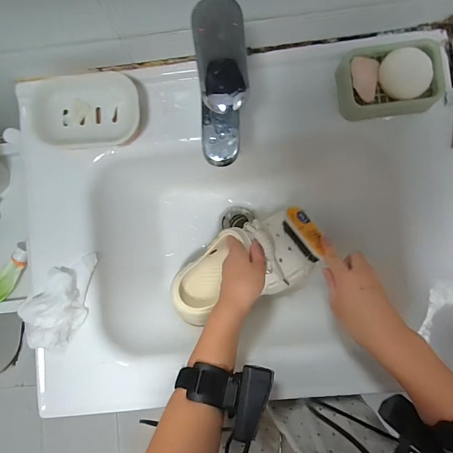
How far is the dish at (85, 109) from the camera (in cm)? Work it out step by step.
Edges: (30, 109), (140, 109)
True size ~ 15.3 cm
Size in pixels = 140 - 30 = 110 px
Focal length ~ 330 px
Depth = focal length * true size / size in pixels = 330 * 15.3 / 110 = 45.9 cm
